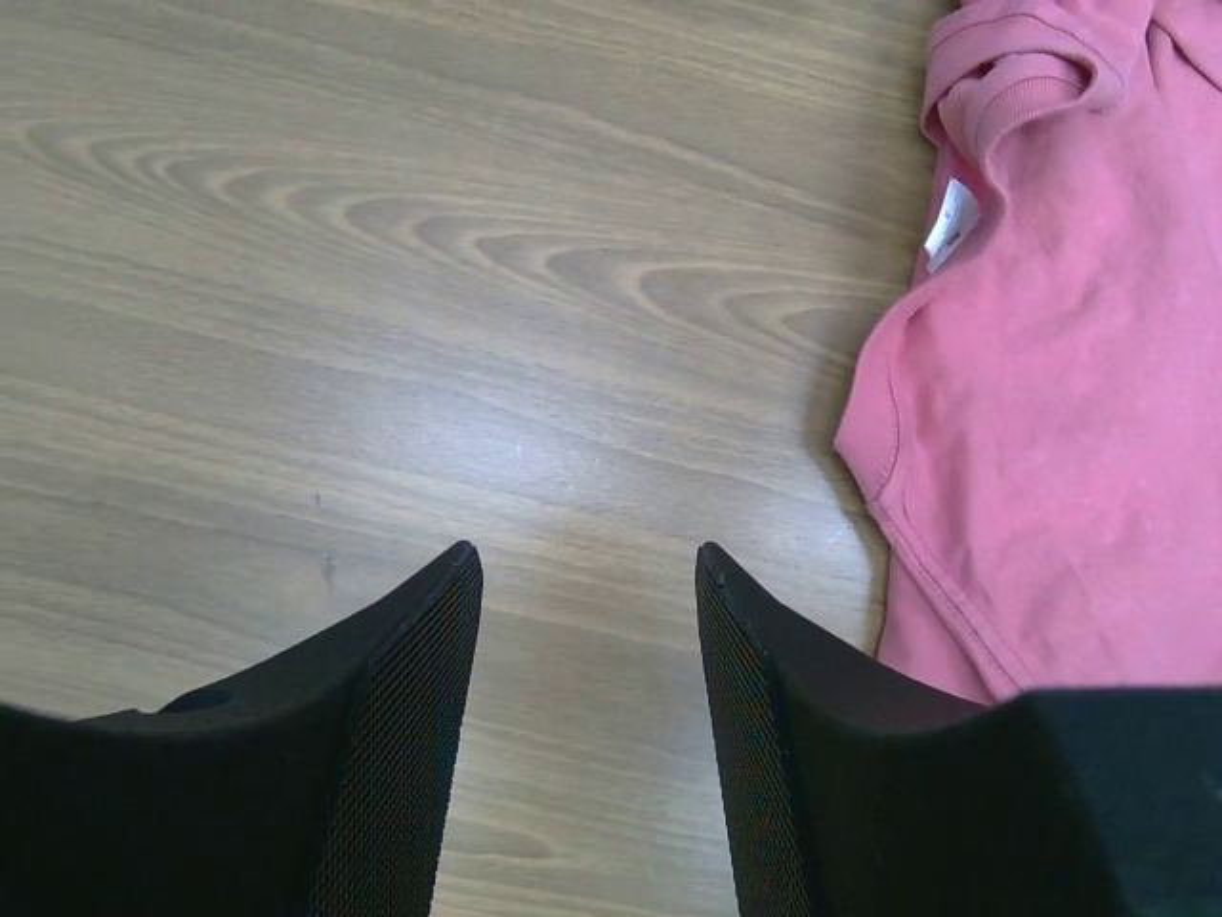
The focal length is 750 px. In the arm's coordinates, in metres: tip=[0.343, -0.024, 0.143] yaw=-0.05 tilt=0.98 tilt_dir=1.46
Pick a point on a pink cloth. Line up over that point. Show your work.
Pink cloth: pixel (1028, 440)
Going straight down, the gripper lands at: (567, 555)
Gap right in the picture: about 0.176 m
Gap up in the picture: about 0.043 m
Picture right, in the arm's axes = (cos(yaw), sin(yaw)) = (cos(-0.05), sin(-0.05)) = (0.999, -0.050)
Picture up, in the arm's axes = (-sin(yaw), cos(yaw)) = (0.050, 0.999)
Move = gap right * picture right + gap up * picture up = 0.176 * (0.999, -0.050) + 0.043 * (0.050, 0.999) = (0.178, 0.034) m
Target = tip + move = (0.343, -0.024) + (0.178, 0.034) = (0.521, 0.010) m
Length of the move = sqrt(0.178^2 + 0.034^2) = 0.181 m
Lined up before moving (within 0.02 m)? 0.181 >= 0.02, so no
